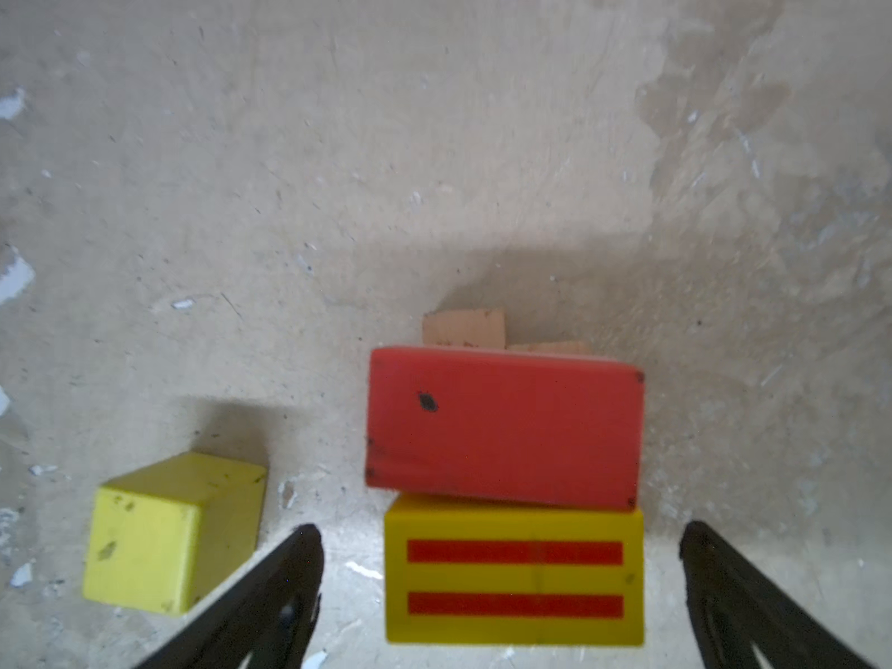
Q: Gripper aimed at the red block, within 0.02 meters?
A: nope
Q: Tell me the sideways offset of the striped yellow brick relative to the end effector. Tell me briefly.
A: It comes to 0.005 meters right.
